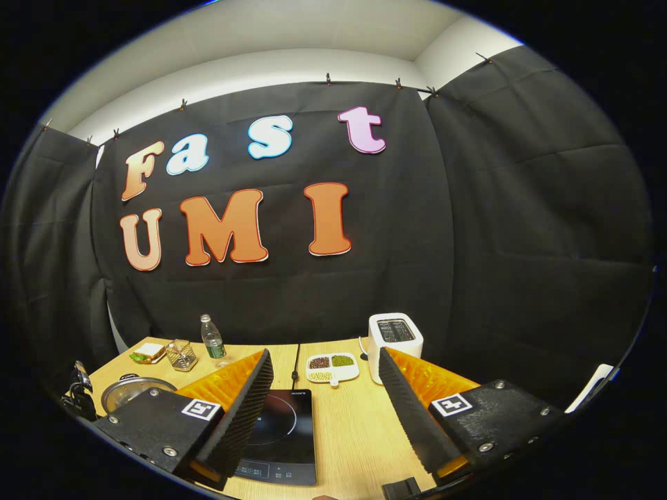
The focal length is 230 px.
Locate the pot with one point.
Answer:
(129, 390)

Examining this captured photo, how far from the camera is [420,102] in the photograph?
893mm

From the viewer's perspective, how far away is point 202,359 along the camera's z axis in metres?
0.647

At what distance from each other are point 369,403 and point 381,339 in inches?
7.94

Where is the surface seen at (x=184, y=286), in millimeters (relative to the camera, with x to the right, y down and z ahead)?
(-655, 180, 808)

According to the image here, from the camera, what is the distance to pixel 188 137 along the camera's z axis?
2.552ft

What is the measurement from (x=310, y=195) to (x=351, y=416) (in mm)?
856

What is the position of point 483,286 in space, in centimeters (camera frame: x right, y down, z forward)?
(64.6, 17.0, 78.0)

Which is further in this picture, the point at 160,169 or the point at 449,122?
the point at 449,122

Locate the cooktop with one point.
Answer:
(282, 437)

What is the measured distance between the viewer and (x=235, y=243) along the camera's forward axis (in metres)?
0.834

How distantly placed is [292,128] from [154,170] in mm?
715

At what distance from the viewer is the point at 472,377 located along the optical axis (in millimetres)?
731

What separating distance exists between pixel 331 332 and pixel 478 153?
3.696 feet

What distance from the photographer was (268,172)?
841 mm

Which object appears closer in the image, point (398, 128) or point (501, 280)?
point (501, 280)

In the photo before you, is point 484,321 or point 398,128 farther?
point 398,128

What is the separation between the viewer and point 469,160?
799 mm

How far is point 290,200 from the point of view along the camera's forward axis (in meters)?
0.858
